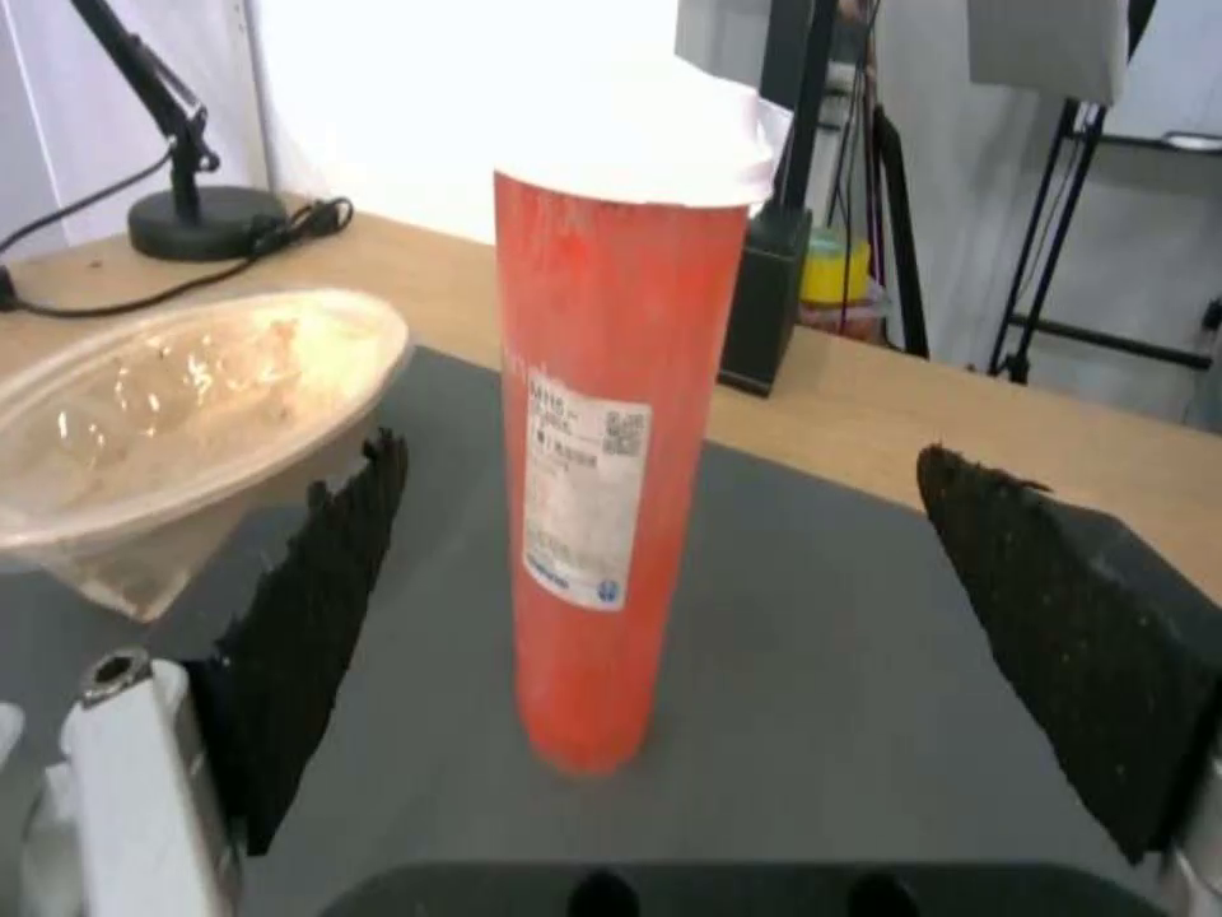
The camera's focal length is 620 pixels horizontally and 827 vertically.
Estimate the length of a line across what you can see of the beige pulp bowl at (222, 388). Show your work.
Actual span ≈ 19.9 cm
Edge pixels: (11, 555), (347, 291)
Apparent span = √((347 − 11)² + (555 − 291)²) = 427 px
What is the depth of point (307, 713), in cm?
8.3
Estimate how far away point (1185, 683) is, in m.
0.071
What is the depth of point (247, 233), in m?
0.610
